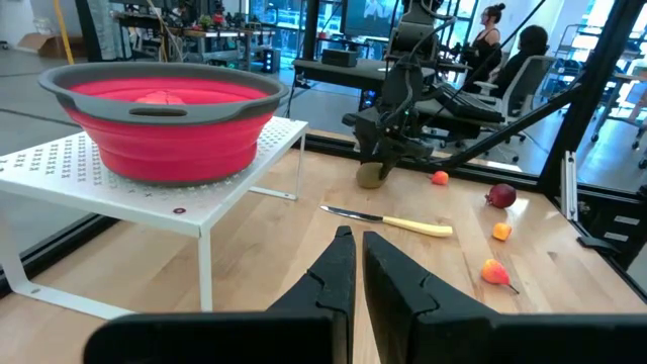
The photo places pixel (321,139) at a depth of 84.1 cm.
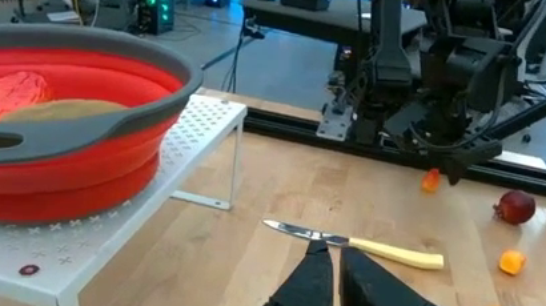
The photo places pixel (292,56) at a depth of 447.5 cm.
